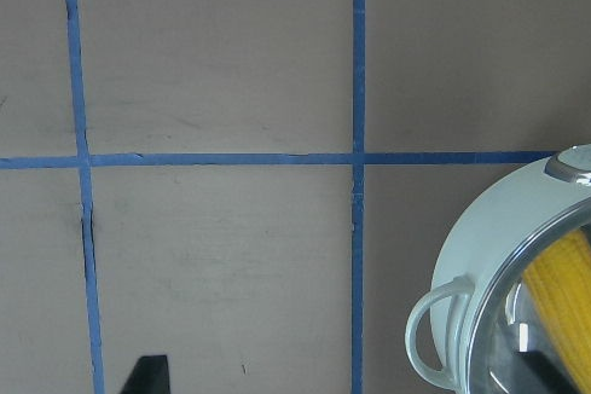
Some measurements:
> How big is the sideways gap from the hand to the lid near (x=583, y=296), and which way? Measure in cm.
18.6 cm right
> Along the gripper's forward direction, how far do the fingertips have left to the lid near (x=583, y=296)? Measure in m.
Approx. 0.215 m
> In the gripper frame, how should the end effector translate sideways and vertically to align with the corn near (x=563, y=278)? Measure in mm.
172 mm right, then 43 mm down
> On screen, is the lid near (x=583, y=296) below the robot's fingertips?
No
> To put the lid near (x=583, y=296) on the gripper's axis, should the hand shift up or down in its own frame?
Down
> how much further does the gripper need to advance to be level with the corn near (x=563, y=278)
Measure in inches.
Approx. 8.5 in
